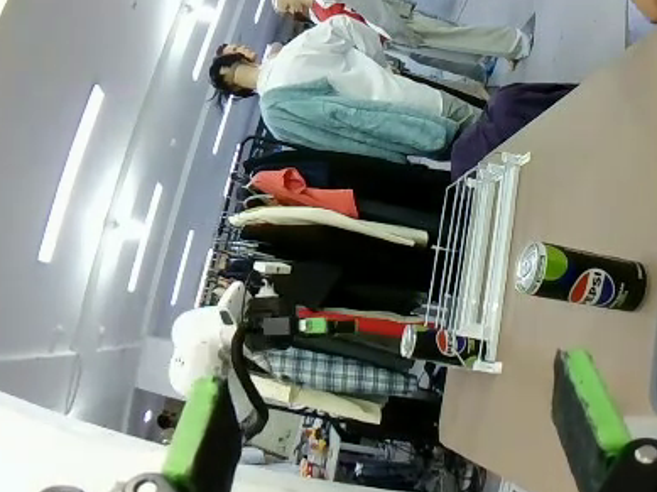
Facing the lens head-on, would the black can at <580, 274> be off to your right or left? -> left
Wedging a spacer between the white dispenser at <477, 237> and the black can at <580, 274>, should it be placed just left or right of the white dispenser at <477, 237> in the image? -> right
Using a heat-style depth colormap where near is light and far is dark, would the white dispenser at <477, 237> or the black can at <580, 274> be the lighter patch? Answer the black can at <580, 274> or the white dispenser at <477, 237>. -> the black can
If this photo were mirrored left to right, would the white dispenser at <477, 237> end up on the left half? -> yes
